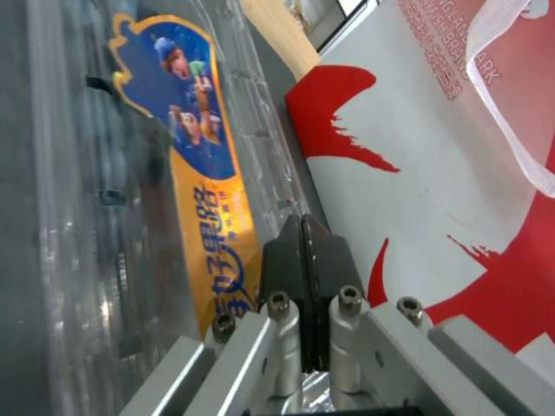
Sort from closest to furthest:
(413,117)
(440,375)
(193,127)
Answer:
1. (440,375)
2. (193,127)
3. (413,117)

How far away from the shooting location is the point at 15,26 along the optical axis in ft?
0.368

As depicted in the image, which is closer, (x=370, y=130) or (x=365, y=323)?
(x=365, y=323)

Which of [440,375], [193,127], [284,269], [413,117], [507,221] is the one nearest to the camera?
[440,375]

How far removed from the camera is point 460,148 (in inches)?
8.69

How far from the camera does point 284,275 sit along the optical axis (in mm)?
108

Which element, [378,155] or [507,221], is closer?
[507,221]

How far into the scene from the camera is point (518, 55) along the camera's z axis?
0.198 m

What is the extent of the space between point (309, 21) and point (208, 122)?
10.646 ft

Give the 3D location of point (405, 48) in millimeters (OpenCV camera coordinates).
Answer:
(119, -112, 256)

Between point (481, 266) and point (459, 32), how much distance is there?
143 mm

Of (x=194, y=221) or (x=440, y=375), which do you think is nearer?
(x=440, y=375)

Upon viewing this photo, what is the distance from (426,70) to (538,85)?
7.5 cm

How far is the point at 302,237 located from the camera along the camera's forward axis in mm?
130

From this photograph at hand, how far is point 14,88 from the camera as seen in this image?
0.341ft

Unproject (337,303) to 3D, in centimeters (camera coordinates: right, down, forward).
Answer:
(2.1, 2.4, 9.6)

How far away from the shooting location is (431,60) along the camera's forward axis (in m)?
0.239

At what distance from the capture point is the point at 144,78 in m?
0.133

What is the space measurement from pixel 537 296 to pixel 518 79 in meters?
0.118

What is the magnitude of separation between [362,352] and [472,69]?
0.170 metres

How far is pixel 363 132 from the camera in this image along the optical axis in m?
0.271

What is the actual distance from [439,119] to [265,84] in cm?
18.2

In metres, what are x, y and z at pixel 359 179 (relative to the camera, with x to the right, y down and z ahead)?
(0.080, -0.022, 0.272)
